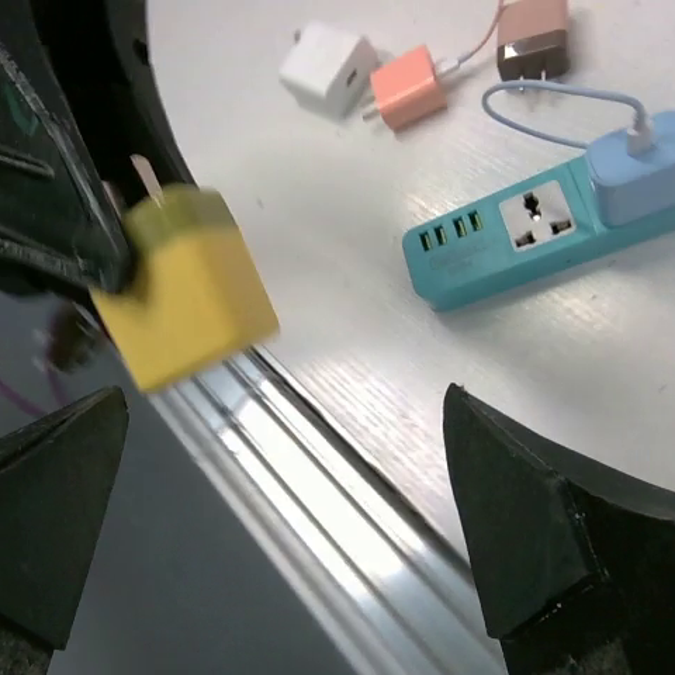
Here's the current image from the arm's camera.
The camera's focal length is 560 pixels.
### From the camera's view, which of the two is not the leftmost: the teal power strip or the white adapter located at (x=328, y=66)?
the teal power strip

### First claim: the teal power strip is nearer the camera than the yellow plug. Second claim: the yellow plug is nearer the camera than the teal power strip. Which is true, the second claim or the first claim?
the second claim

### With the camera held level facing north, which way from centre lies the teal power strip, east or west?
east

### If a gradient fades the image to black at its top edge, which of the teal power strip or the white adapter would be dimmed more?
the white adapter

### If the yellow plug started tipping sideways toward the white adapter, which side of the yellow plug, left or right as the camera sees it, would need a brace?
right

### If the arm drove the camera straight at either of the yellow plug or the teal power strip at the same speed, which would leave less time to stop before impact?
the yellow plug

